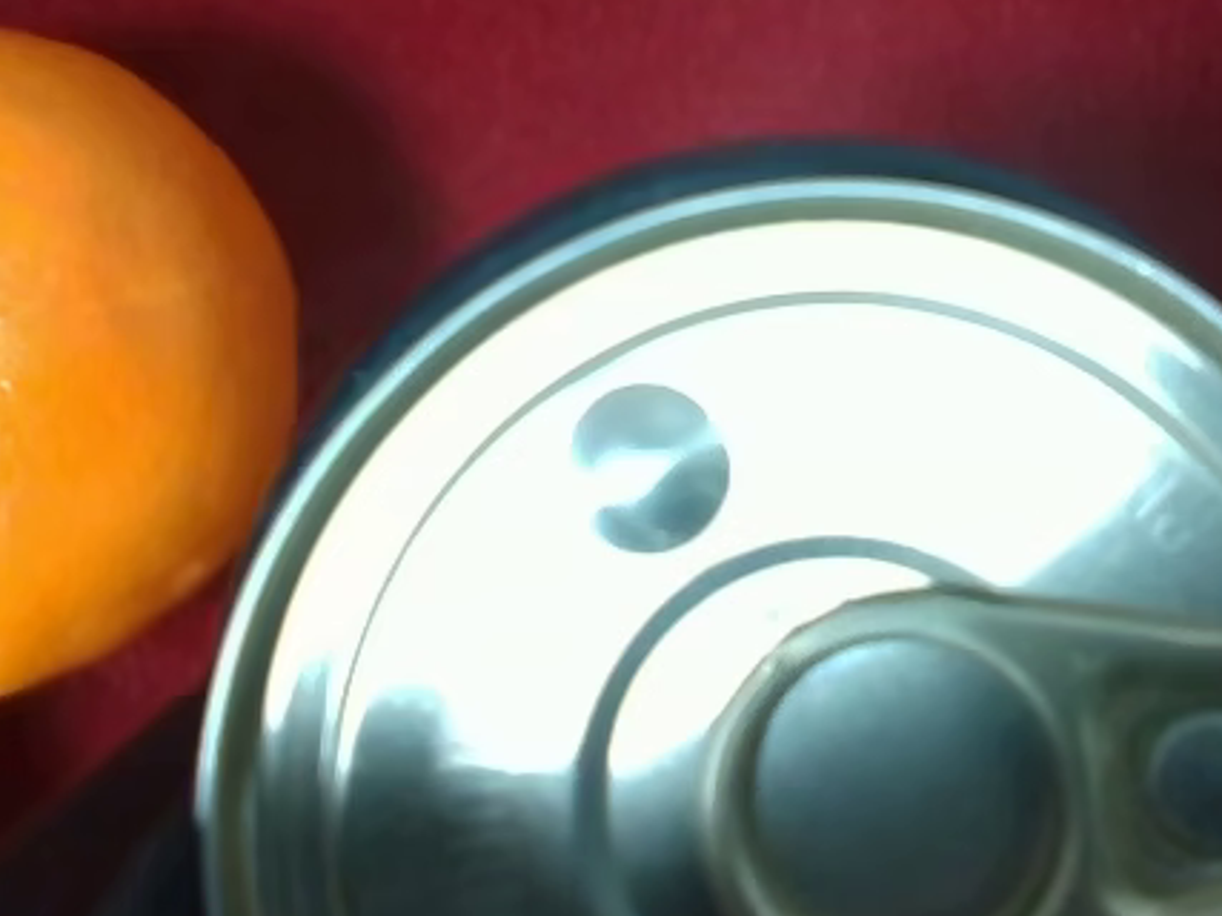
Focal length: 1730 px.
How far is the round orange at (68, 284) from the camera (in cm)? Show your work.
Real size: about 6.7 cm
Edges: (68, 47), (68, 671)
Apparent size = 671 - 47 = 624 px
Depth = focal length * real size / apparent size = 1730 * 6.7 / 624 = 18.6 cm
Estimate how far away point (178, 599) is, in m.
0.20
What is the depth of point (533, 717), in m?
0.10
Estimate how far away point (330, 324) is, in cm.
22.5
